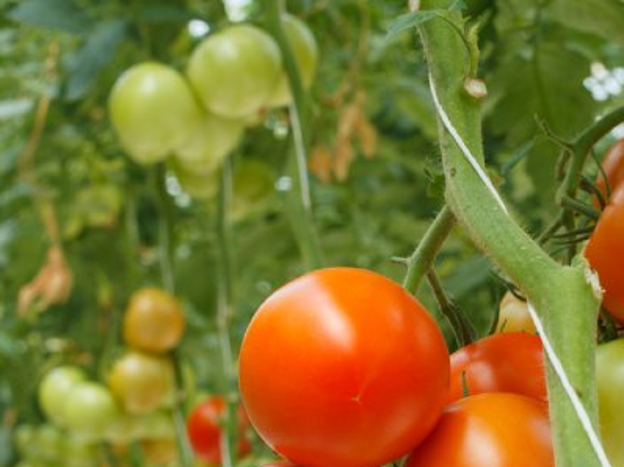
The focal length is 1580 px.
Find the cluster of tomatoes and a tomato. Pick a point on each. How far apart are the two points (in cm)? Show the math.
Cluster of tomatoes: pixel (207, 99), depth ~ 111.8 cm
Tomato: pixel (342, 370), depth ~ 56.2 cm
Difference in the image plane ~ 23.1 cm
Depth difference = 111.8 - 56.2 = 55.6 cm
Distance = sqrt(difference in the image plane**2 + depth difference**2) = sqrt(23.1**2 + 55.6**2) = 60.2 cm
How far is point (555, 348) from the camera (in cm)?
48.5
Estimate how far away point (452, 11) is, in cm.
56.5
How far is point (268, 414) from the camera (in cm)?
57.3
